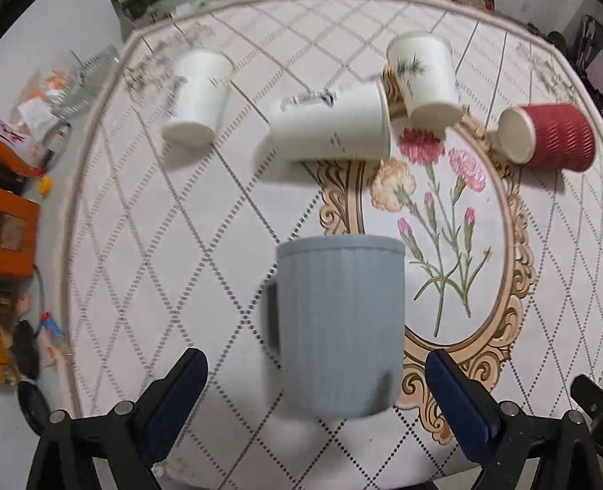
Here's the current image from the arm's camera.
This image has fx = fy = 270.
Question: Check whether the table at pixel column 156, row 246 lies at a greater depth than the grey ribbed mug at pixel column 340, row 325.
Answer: yes

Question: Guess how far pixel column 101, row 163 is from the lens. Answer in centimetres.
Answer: Depth: 27.2 cm.

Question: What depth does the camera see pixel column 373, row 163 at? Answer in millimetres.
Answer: I'd estimate 236 mm.

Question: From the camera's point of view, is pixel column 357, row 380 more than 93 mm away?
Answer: yes

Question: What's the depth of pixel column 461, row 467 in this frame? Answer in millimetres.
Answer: It's roughly 165 mm from the lens.

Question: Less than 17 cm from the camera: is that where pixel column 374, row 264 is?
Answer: yes

